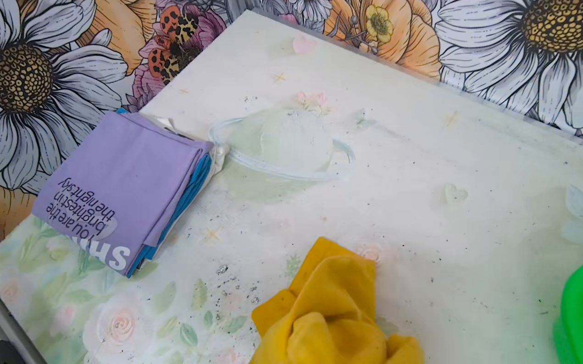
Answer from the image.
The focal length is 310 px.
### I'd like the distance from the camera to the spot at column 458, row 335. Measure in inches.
Its depth is about 13.5 inches.

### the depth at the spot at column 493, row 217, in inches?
Close to 16.2 inches.

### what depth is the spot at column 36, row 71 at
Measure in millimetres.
Somewhere near 573 millimetres.

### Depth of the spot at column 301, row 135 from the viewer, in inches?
Its depth is about 21.9 inches.

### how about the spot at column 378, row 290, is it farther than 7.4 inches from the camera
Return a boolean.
true

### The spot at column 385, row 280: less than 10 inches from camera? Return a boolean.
false

